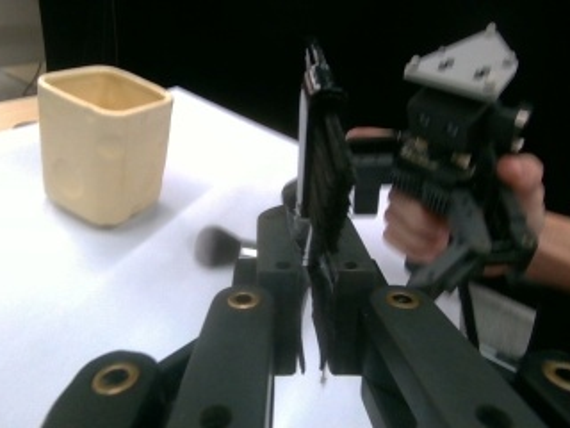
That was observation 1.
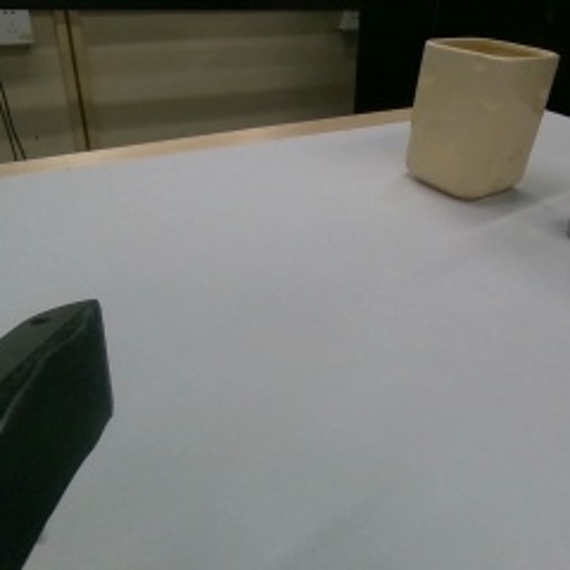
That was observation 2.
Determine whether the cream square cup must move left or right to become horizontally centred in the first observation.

Right.

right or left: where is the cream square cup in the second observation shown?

Right.

